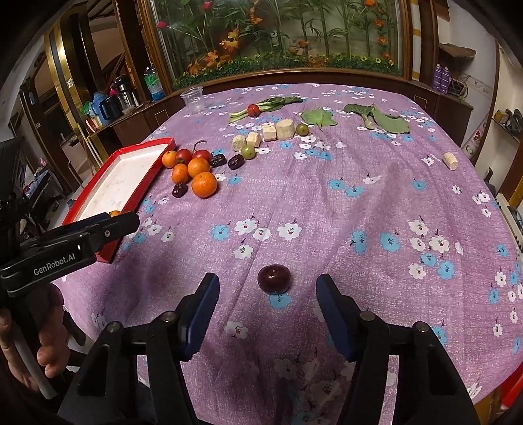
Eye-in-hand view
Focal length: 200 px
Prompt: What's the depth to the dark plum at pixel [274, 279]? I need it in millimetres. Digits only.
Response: 161

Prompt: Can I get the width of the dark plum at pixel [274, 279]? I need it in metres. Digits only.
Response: 0.029

